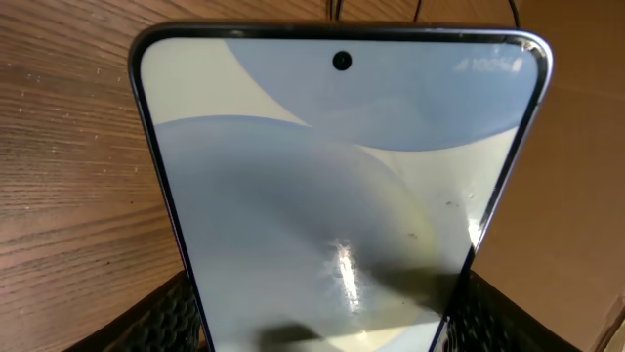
distance camera to the point at <368, 298>:
3.5 in.
estimated depth of the point at <35, 176>:
7.9 in.
distance camera to the point at <32, 308>:
9.1 in.
foreground pick, the point at <57, 96> vs the point at <511, 332>:
The point at <511, 332>.
the point at <523, 27> distance from lens:
31.0 in.
